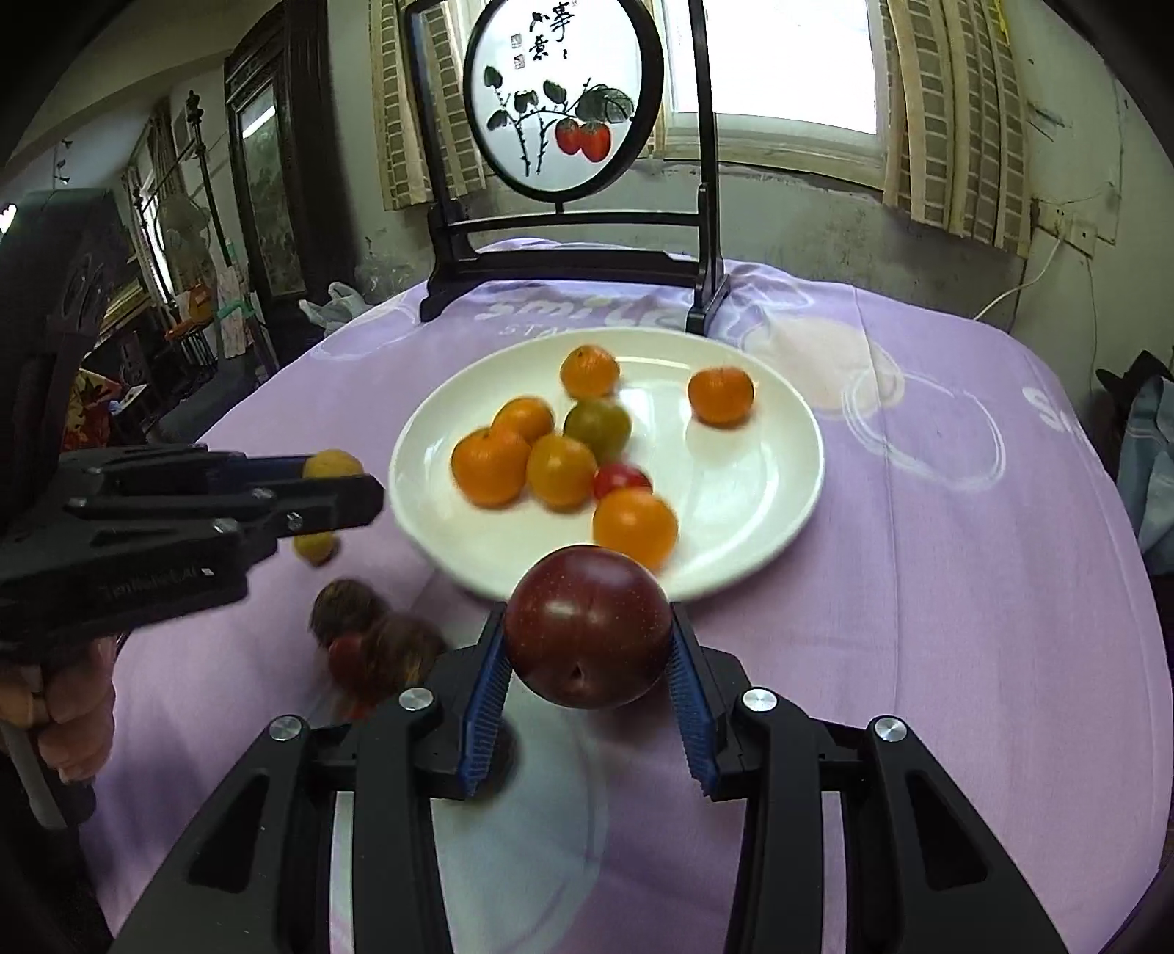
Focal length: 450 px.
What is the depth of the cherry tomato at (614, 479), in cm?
22.9
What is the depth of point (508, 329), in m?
0.43
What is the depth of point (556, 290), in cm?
50.4
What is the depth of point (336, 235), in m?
1.22
